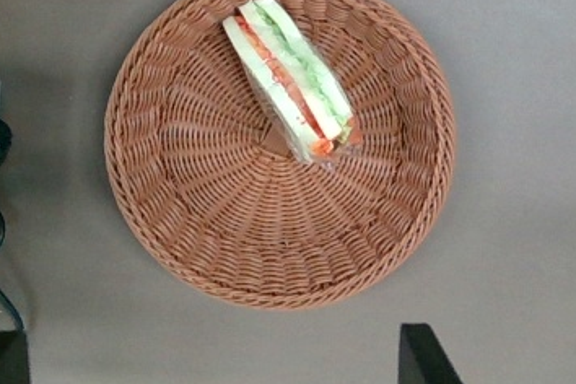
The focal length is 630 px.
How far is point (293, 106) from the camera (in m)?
0.46
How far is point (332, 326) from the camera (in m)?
0.63
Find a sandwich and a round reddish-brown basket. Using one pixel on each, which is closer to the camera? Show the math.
Sandwich: pixel (288, 80), depth ≈ 46.8 cm
Round reddish-brown basket: pixel (199, 213), depth ≈ 58.1 cm
Depths: 46.8 < 58.1
Closer: sandwich
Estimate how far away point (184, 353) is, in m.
0.63
